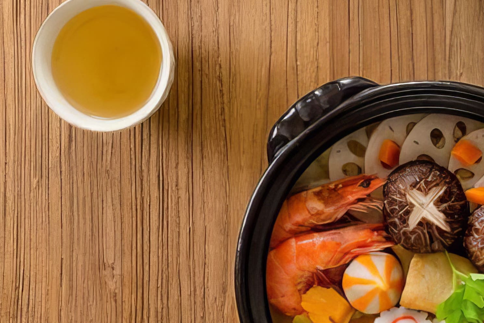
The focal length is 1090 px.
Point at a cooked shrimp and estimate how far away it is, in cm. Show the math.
Location: (315, 259)
Endpoints: (265, 289), (381, 224)
Size in pixels = sqrt((381 - 265)^2 + (289 - 224)^2) = 133 px
Physical size: about 8.0 cm
Distance from the camera = focal length * physical size / size in pixels = 1090 * 8.0 / 133 = 65.6 cm
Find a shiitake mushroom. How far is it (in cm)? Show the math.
Location: (424, 206)
Endpoints: (409, 162), (437, 250)
Size in pixels = sqrt((437 - 409)^2 + (250 - 162)^2) = 92 px
Physical size: about 5.4 cm
Distance from the camera = focal length * physical size / size in pixels = 1090 * 5.4 / 92 = 64.0 cm
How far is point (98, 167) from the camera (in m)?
0.740
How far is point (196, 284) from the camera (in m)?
0.737
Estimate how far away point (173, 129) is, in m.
0.736
